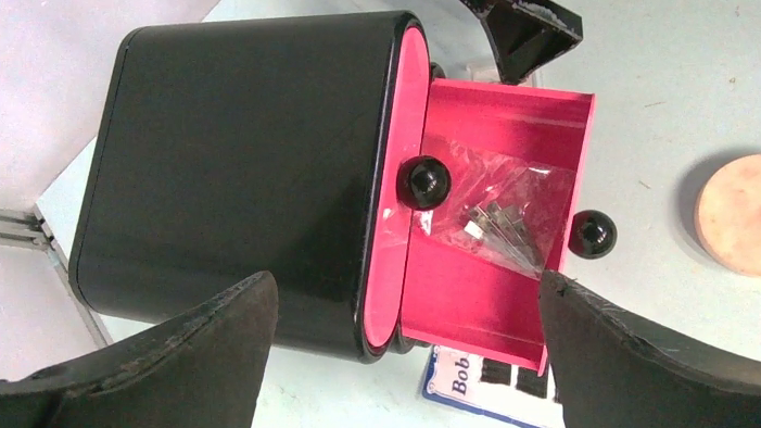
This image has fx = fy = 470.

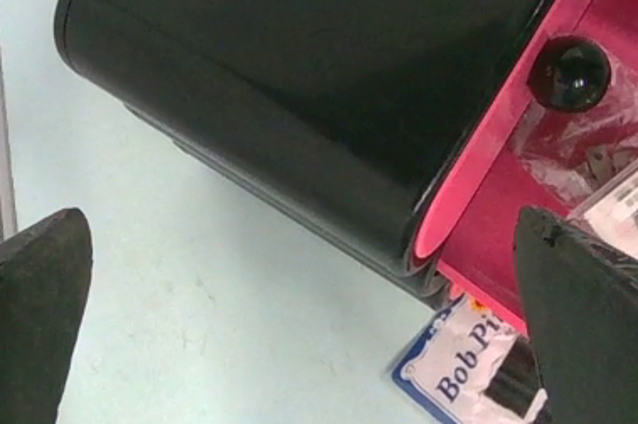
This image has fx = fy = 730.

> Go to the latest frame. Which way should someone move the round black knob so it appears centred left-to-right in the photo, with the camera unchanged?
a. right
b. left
b
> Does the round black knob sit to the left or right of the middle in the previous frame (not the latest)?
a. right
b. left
a
